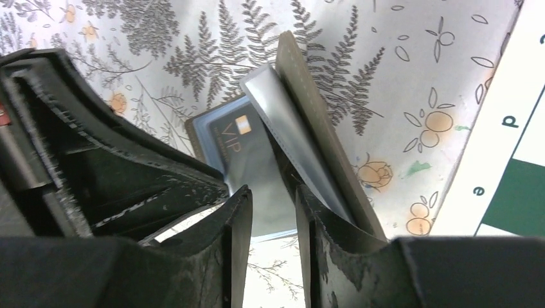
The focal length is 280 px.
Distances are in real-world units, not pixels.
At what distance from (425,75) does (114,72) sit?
9.40 inches

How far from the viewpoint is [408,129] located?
153 mm

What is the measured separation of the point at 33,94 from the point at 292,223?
0.476ft

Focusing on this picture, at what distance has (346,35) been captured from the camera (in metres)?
0.157

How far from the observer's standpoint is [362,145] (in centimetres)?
16.5

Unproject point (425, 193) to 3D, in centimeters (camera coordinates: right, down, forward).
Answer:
(8.4, 2.0, 15.5)

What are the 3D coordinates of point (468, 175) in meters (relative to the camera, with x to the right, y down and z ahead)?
(0.101, 0.010, 0.144)

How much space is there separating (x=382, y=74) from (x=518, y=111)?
0.215 feet

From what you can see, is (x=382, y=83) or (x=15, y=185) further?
(x=382, y=83)

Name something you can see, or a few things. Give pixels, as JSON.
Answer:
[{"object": "raised cover", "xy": [316, 112]}]

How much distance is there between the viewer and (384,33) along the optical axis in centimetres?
14.9

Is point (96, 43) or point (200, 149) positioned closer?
point (200, 149)

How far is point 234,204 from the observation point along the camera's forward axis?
0.113 metres

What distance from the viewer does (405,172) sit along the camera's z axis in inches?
6.20

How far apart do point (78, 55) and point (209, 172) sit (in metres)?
0.185

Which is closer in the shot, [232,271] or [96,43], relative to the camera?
[232,271]

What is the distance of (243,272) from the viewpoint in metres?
0.111

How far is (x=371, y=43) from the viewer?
0.499 feet
